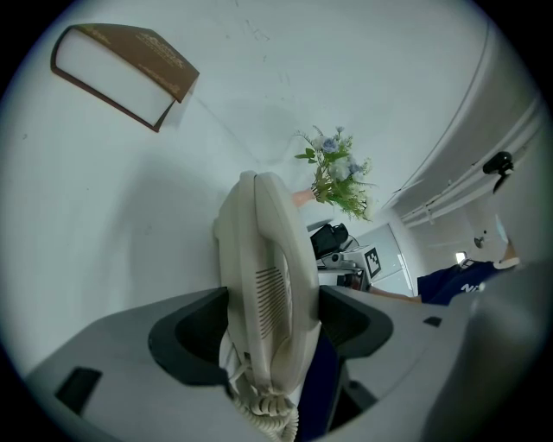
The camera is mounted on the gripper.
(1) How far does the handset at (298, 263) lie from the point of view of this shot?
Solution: 7.7 cm.
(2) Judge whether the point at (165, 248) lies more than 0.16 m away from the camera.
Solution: No.
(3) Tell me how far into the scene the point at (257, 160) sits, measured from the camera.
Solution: 45.9 cm.
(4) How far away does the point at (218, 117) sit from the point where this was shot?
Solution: 27.7 cm.
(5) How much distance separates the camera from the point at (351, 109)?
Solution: 32.6 cm.
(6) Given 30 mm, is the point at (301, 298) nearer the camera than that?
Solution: No.
